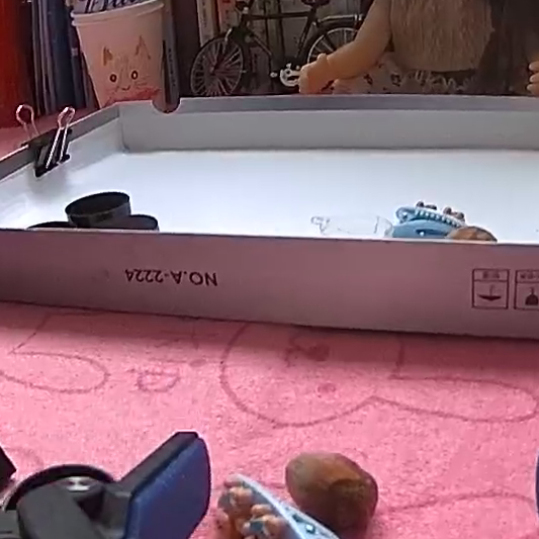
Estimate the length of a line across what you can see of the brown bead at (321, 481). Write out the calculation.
Real size ≈ 2.4 cm
Edge pixels: (291, 461), (372, 515)
Apparent size = √((372 - 291)² + (515 - 461)²) = 97 px
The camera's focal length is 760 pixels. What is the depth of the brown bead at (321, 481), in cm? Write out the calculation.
Distance = focal length · real size / apparent size = 760 · 2.4 / 97 = 18.8 cm
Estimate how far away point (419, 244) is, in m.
0.244
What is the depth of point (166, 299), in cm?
27.1
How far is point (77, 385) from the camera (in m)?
0.235
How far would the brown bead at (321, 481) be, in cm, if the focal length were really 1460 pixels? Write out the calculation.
Distance = focal length · real size / apparent size = 1460 · 2.4 / 97 = 36.1 cm
